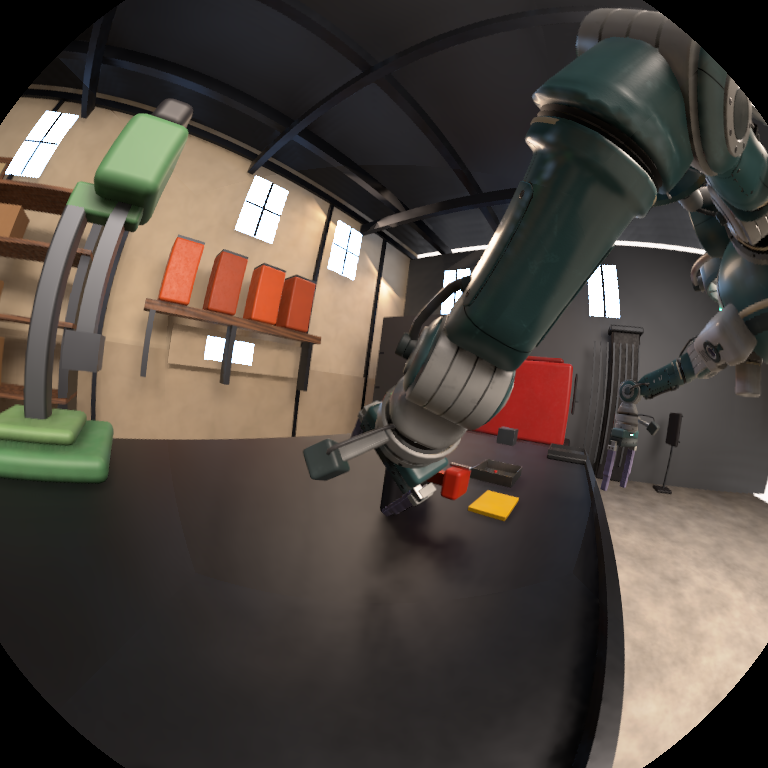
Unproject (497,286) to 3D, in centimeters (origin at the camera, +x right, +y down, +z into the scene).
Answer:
(4.7, -4.0, 10.4)

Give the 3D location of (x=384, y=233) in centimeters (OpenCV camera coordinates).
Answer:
(1.0, -307.7, 514.6)

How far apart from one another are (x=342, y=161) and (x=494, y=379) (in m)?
4.317

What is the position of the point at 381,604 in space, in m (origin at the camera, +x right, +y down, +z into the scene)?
(-0.003, 0.228, 0.226)

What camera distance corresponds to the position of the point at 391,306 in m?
5.741

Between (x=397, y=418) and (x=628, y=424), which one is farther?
(x=628, y=424)

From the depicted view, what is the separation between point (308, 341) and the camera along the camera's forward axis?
3531mm

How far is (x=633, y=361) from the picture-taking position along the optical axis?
117.68 inches

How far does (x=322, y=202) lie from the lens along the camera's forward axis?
3.993 m

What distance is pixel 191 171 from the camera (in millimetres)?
2244

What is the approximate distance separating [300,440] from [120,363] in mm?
2891

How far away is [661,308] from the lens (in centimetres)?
283.2

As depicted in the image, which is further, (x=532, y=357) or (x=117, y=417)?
(x=532, y=357)

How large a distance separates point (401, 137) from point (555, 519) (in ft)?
13.675

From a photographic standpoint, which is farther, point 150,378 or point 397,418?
point 150,378

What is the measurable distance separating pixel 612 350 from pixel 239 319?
5139 millimetres

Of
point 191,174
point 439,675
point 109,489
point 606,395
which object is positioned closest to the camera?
point 439,675

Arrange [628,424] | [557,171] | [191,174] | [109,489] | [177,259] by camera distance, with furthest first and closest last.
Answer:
[191,174] > [177,259] > [628,424] > [109,489] > [557,171]

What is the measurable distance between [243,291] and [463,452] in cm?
345.7

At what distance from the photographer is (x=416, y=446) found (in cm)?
19.7

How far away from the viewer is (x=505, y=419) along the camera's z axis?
3253 mm

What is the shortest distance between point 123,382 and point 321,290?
322.1cm

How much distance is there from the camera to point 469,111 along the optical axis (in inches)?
79.42
